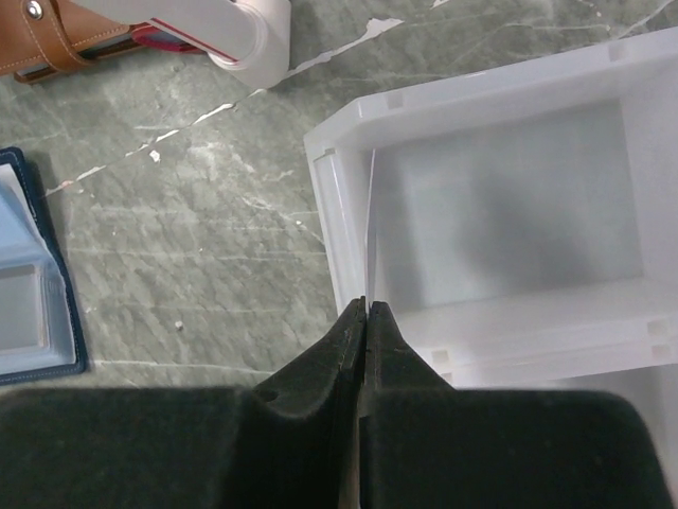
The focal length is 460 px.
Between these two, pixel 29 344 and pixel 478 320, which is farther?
pixel 29 344

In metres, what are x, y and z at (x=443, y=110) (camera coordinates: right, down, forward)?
(0.046, -0.063, 0.197)

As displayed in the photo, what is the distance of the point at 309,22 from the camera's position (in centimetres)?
27.5

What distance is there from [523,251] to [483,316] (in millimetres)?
51

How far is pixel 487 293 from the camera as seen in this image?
0.865 feet

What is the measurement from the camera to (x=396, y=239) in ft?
0.897

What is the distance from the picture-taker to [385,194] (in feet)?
0.893

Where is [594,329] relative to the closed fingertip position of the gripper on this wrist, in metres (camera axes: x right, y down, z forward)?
(0.096, 0.013, 0.031)

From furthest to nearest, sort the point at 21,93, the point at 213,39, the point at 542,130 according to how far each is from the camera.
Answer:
1. the point at 21,93
2. the point at 542,130
3. the point at 213,39

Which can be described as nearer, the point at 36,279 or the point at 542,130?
the point at 542,130

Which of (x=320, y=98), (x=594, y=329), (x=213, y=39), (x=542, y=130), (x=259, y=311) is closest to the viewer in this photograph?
(x=594, y=329)

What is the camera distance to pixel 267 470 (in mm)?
41

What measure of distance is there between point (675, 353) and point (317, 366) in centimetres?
16.4

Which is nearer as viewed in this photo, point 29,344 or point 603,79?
point 603,79

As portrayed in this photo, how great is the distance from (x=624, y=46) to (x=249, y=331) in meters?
0.256

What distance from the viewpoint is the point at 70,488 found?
0.031 meters

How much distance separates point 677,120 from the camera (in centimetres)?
17.6

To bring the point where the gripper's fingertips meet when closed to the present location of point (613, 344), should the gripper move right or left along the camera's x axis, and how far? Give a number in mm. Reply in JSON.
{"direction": "right", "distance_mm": 103}

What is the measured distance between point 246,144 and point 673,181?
23.4 cm

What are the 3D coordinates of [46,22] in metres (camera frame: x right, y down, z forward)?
(-0.170, -0.135, 0.284)

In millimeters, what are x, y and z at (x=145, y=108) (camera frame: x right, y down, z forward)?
(-124, -94, 309)

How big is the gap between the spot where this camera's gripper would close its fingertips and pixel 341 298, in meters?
0.102

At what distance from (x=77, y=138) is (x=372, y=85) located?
0.202 m

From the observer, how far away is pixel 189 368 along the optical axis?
1.057ft

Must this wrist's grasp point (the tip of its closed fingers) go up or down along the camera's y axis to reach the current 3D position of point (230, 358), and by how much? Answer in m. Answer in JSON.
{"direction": "down", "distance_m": 0.051}

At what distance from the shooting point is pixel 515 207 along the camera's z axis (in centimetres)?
25.4

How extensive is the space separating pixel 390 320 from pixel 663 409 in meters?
0.220
